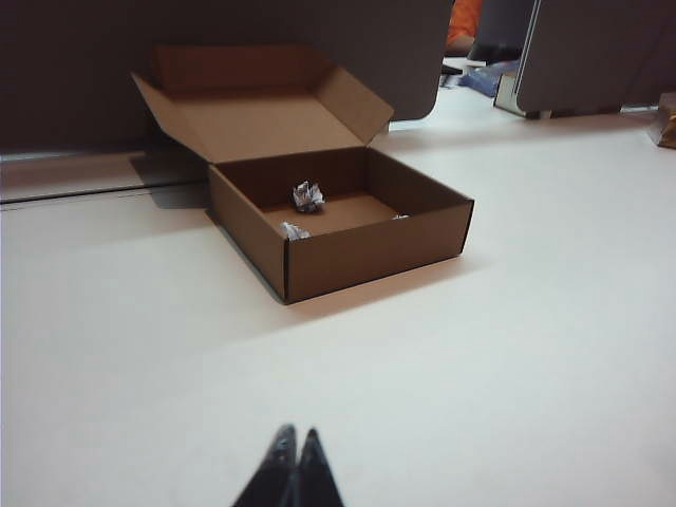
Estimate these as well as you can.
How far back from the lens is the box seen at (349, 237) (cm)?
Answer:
Around 40.5 cm
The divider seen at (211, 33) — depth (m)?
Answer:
Around 0.661 m
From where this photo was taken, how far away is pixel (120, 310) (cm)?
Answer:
Around 38.6 cm
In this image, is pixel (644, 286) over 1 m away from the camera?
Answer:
No
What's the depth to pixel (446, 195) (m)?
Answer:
Around 0.503 m
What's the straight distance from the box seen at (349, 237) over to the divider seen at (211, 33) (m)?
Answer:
Around 0.429 m
